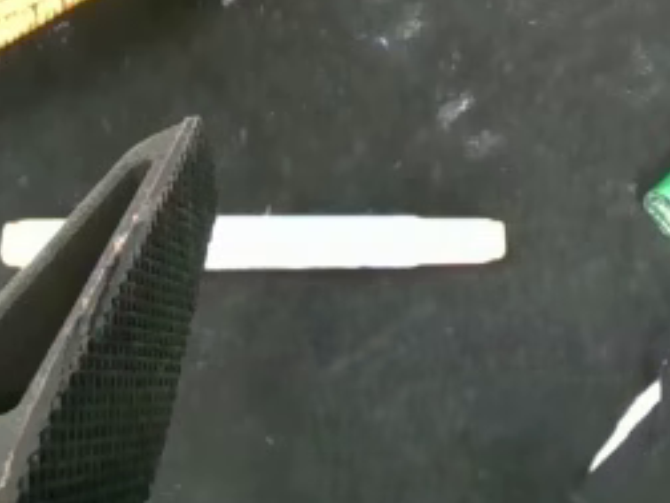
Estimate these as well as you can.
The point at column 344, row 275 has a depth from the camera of 0.284m.
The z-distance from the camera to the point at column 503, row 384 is 0.278m.
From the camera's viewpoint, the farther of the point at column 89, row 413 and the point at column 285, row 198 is the point at column 285, row 198.
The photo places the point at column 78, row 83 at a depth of 0.294m.
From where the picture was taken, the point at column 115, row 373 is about 0.089m away.
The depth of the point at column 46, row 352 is 0.085m.
